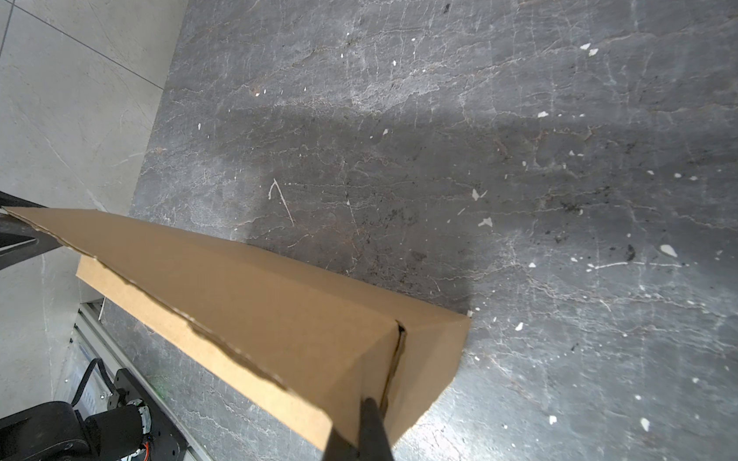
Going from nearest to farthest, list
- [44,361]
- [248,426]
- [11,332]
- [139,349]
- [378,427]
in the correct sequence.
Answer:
[378,427], [248,426], [139,349], [11,332], [44,361]

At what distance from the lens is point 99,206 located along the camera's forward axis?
1.845 feet

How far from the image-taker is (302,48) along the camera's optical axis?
1.251ft

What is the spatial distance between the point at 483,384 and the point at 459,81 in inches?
9.75

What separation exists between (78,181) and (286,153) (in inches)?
18.13

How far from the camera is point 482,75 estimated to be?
27.0cm

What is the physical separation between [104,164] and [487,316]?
0.706 m

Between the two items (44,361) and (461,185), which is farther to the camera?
(44,361)

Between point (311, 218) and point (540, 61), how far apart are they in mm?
251

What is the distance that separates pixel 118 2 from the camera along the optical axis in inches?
20.54

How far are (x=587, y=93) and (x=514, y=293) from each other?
152 mm

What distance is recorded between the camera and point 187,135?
477mm

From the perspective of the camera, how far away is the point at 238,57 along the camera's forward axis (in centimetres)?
44.2

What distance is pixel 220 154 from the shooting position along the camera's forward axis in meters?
0.430

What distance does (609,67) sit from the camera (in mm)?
229

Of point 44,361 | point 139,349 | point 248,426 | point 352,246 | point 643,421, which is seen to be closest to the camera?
point 643,421

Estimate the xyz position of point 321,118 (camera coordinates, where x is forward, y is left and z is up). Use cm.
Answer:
(35.0, 5.7, 12.3)

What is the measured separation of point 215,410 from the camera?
1.177ft

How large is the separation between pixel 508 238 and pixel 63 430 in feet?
1.696

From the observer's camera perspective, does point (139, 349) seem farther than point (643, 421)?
Yes

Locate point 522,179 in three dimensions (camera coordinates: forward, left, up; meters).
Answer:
(0.243, -0.123, 0.038)

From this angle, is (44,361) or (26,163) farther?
(44,361)

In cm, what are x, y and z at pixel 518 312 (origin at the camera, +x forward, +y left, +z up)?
(22.9, -11.5, -6.0)
